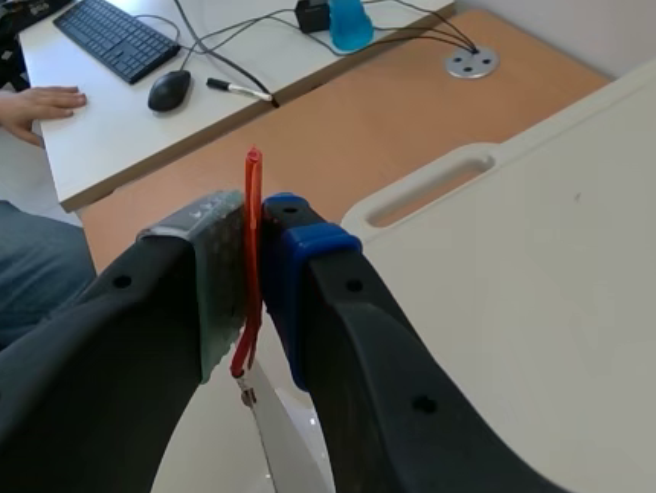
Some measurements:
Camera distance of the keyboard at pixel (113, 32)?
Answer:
1.122 m
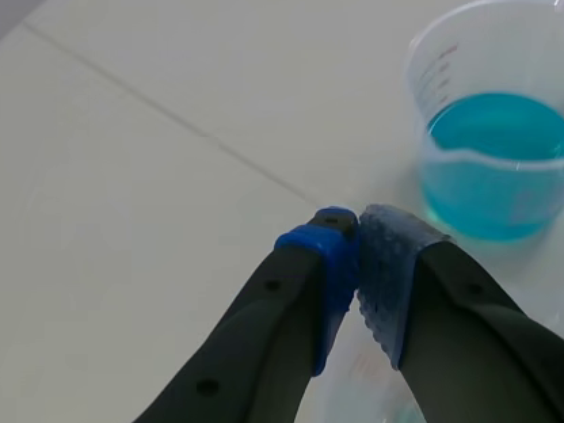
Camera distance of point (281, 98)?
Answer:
0.359 m
